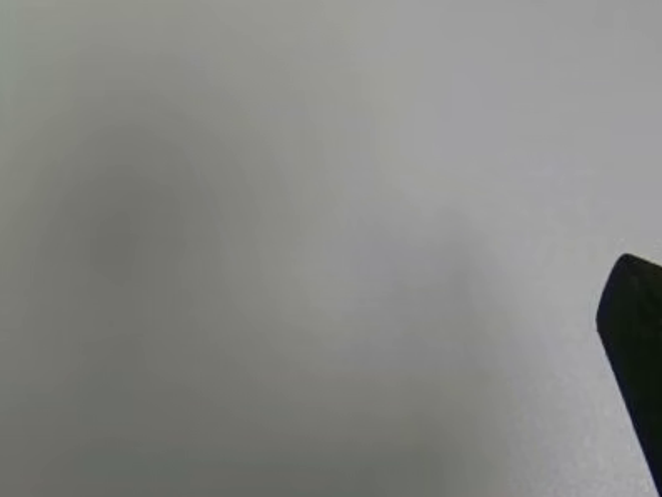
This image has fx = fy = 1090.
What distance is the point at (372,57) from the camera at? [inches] 9.0 in
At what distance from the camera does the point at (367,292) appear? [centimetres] 21.8 cm
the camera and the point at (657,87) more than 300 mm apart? nope
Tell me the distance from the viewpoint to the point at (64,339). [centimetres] 22.1 cm
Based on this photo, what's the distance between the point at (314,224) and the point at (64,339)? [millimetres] 57 mm
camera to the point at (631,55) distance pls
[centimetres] 22.5 cm
